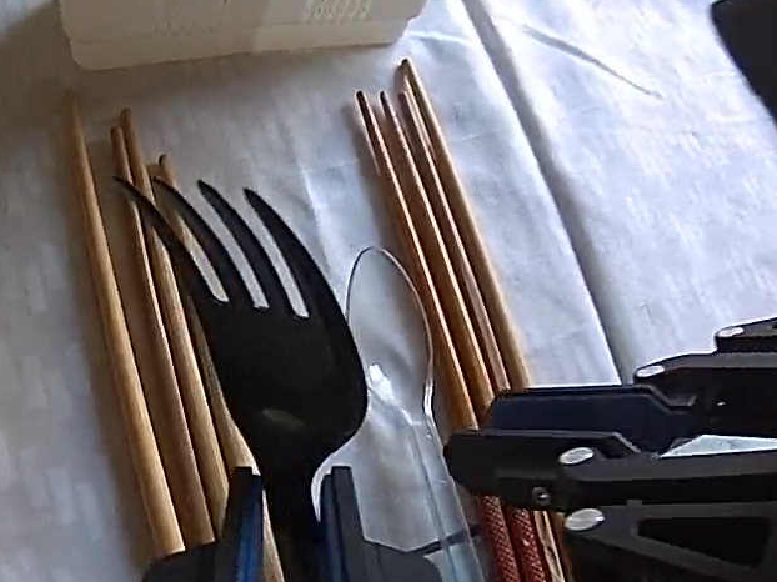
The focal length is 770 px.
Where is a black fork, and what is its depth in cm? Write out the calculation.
Position in the image: (289, 369)
Edges: (242, 432), (365, 384)
Apparent size = sqrt((365 - 242)**2 + (432 - 384)**2) = 132 px
Physical size ~ 2.2 cm
Distance = focal length * physical size / apparent size = 770 * 2.2 / 132 = 12.8 cm
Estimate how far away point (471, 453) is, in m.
0.192
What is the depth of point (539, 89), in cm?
30.1
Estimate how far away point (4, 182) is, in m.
0.237
